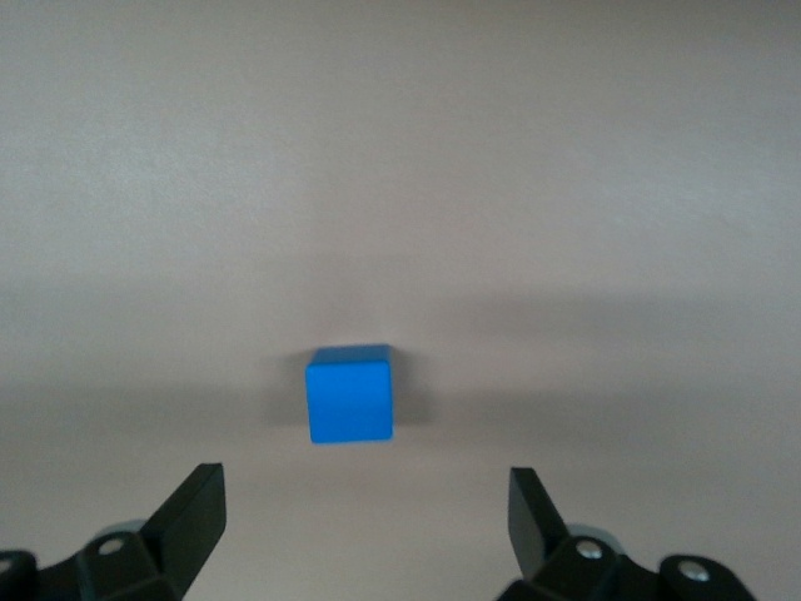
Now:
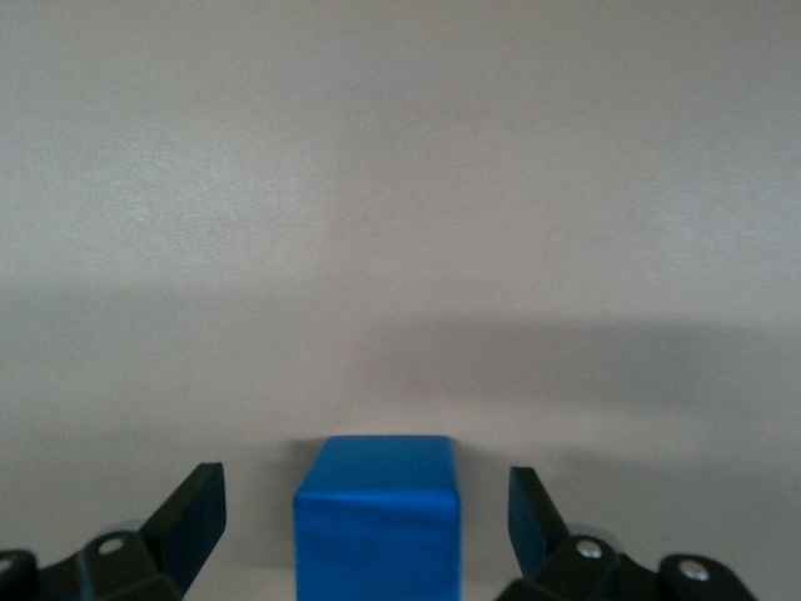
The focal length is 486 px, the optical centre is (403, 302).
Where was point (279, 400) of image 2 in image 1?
[290, 327]
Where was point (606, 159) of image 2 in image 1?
[468, 184]
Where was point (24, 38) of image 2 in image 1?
[127, 121]
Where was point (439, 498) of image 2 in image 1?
[379, 365]
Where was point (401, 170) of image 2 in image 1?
[354, 193]
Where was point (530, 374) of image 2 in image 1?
[431, 306]
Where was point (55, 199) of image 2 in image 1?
[150, 216]
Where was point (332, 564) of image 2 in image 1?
[327, 400]
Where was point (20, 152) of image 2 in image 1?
[127, 188]
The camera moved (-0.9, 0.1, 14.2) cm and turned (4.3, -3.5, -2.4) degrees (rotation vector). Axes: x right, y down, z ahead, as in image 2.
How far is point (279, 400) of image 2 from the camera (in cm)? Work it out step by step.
In image 1: (290, 327)
Lens distortion: small
Corrected for the turn = (290, 327) rotated by (-4.3, 3.5, 2.4) degrees = (319, 359)
Shift in y = 359 − 400 = -41 px
Pixels from centre = 359 − 302 = 57 px
Depth = (focal length × move down − pixels from centre × move ahead) ÷ shift = (486 × 0.1 − 57 × 14.2) ÷ (-41) = (48.6 − 809.4) ÷ (-41) = -760.8 ÷ (-41) = 18.6 cm
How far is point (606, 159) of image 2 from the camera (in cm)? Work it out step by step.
In image 1: (468, 184)
Lens distortion: small
Corrected for the turn = (468, 184) rotated by (-4.3, 3.5, 2.4) degrees = (501, 224)
Shift in x = 501 − 606 = -105 px
Pixels from centre = 501 − 403 = 98 px
Depth = (focal length × move right − pixels from centre × move ahead) ÷ shift = (486 × (-0.9) − 98 × 14.2) ÷ (-105) = (-437.4 − 1391.6) ÷ (-105) = -1829 ÷ (-105) = 17.4 cm
